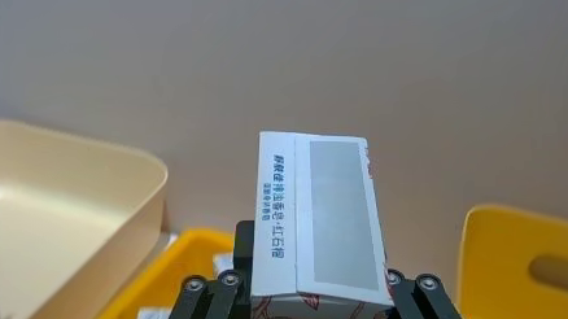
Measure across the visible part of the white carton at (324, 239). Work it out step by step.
Real span ≈ 3.7 cm
Edge pixels: (254, 239), (381, 239)
Span in the image = 381 − 254 = 127 px
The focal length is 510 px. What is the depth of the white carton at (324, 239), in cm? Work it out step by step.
Distance = focal length × real span ÷ span in the image = 510 × 3.7 ÷ 127 = 14.9 cm
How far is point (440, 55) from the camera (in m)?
0.379
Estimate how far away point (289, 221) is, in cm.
15.0
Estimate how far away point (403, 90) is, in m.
0.397
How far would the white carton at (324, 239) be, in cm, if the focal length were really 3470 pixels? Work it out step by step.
Distance = focal length × real span ÷ span in the image = 3470 × 3.7 ÷ 127 = 101.1 cm
